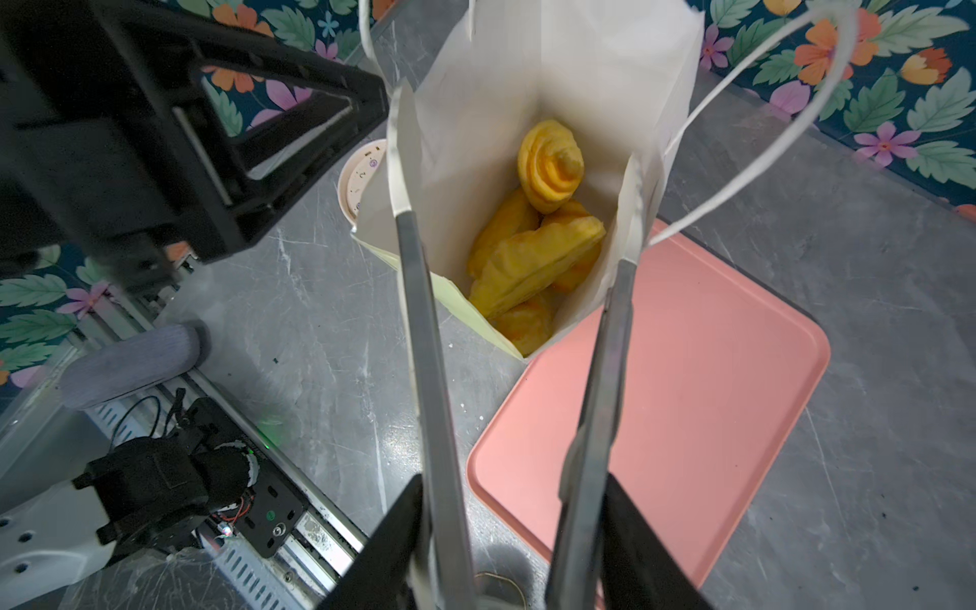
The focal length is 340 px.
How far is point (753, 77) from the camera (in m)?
0.466
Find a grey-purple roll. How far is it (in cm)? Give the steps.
Position in the image: (132, 359)
Opposite edges: (125, 339), (143, 388)
Size in the image = sqrt((143 - 125)^2 + (388 - 339)^2) = 52 px
Physical size ≈ 6.2 cm
Distance = focal length * physical size / size in the image = 340 * 6.2 / 52 = 40.5 cm
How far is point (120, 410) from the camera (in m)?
0.445
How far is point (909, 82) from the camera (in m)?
0.370
